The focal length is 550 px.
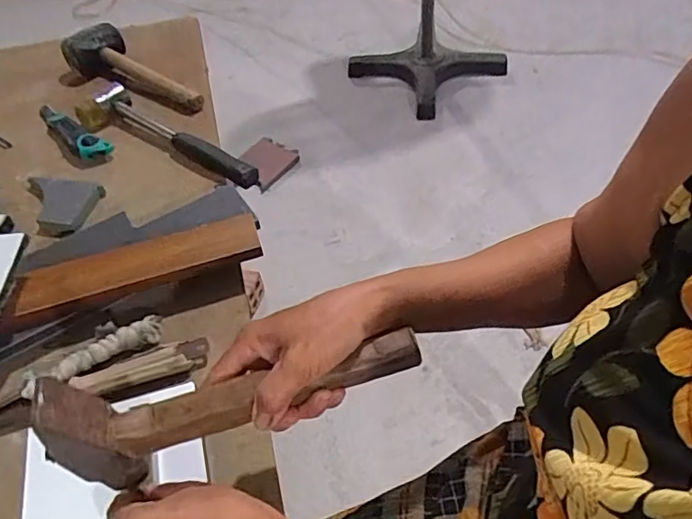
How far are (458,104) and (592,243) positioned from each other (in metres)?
1.301

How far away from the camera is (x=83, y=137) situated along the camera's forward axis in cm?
69.8

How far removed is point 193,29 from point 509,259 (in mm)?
706

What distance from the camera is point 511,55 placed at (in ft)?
5.399

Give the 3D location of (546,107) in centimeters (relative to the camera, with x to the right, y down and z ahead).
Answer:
(55.2, -41.7, 151.6)

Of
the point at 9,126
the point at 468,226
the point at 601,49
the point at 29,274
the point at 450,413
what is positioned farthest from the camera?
the point at 601,49

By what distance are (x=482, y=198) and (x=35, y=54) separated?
0.977 meters

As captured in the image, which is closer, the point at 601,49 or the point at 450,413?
the point at 450,413

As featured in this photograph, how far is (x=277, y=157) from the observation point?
4.921 ft

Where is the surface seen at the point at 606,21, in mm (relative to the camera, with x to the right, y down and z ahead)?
(816, -746, 1725)

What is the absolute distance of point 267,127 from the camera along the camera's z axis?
1.581 meters

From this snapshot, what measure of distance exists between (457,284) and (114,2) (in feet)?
7.096

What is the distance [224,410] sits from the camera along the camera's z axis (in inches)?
14.41

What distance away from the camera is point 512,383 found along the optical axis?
1067 millimetres

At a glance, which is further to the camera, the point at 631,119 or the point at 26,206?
the point at 631,119

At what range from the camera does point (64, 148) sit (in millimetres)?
719

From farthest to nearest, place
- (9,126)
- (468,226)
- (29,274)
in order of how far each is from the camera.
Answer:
(468,226)
(9,126)
(29,274)

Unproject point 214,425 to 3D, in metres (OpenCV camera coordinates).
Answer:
(-0.088, 0.111, 0.369)

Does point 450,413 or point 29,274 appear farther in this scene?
point 450,413

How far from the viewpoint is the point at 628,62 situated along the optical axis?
1.598 m

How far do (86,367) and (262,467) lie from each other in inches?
7.52

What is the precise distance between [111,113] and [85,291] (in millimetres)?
327

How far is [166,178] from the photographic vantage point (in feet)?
2.284
